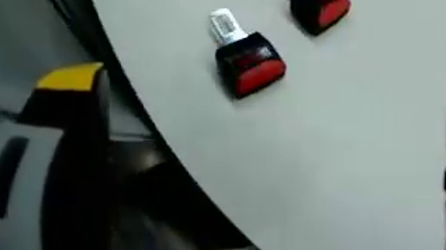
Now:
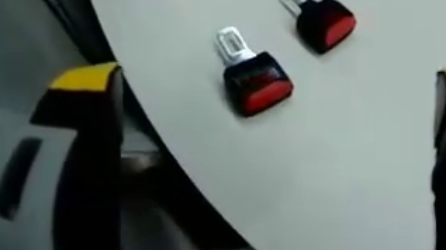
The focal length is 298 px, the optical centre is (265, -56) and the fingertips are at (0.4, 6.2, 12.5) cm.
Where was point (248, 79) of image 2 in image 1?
[240, 59]
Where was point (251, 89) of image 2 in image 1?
[243, 69]
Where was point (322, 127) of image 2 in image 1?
[318, 108]
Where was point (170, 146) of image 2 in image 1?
[163, 133]
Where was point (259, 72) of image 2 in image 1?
[251, 52]
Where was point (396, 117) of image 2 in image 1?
[395, 99]
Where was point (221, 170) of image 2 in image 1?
[215, 155]
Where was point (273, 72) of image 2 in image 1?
[265, 51]
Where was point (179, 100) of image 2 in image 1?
[172, 83]
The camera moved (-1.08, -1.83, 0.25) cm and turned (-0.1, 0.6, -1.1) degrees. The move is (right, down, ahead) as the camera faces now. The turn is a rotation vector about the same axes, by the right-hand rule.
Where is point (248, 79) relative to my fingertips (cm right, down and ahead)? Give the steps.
In image 1: (240, 59)
Lens distortion: too large to triangulate
Depth ≈ 23.1 cm
Right of the camera ≈ -1.4 cm
Down from the camera ≈ 11.3 cm
From the fingertips = (right, down, depth) - fingertips = (-1.4, 11.3, 23.1) - (0.4, 6.2, 12.5) = (-1.8, 5.1, 10.6) cm
Would closing now pinch that exact spot? no
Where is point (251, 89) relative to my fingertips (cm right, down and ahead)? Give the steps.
In image 1: (243, 69)
Lens distortion: too large to triangulate
Depth ≈ 22.4 cm
Right of the camera ≈ -1.2 cm
Down from the camera ≈ 11.9 cm
From the fingertips = (right, down, depth) - fingertips = (-1.2, 11.9, 22.4) - (0.4, 6.2, 12.5) = (-1.6, 5.7, 9.9) cm
Would closing now pinch that exact spot? no
